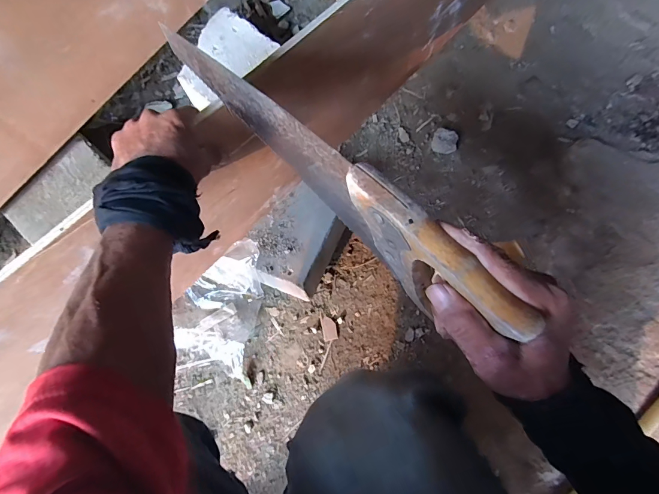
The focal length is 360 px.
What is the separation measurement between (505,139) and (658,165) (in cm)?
26.4

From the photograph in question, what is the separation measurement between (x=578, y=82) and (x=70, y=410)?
1.045 meters

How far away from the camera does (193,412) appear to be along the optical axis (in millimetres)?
663

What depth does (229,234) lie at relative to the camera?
1.960 ft

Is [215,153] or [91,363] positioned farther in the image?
[215,153]

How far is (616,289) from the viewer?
1.979 feet

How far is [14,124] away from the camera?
0.634 metres

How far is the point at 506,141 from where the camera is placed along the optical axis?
758mm

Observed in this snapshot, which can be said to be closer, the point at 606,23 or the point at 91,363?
the point at 91,363

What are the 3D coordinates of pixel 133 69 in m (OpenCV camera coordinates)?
(-0.392, -0.355, 0.723)

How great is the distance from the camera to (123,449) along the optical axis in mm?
202

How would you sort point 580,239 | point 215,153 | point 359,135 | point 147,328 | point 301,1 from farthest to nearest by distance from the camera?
1. point 301,1
2. point 359,135
3. point 580,239
4. point 215,153
5. point 147,328

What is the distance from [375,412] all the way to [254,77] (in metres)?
0.396

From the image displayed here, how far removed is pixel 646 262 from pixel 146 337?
751mm

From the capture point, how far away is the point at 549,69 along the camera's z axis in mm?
827

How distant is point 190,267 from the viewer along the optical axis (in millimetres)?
560

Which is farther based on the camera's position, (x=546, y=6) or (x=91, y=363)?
(x=546, y=6)

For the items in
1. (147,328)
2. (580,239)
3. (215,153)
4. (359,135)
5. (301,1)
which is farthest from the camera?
(301,1)

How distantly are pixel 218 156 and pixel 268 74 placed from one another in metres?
0.119

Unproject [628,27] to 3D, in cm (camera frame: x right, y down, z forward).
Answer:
(70.8, -52.0, 85.6)

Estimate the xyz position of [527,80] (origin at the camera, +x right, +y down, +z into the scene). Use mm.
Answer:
(452, -381, 826)

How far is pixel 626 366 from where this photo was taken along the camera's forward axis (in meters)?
0.572

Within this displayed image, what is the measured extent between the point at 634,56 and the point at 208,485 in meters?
1.167
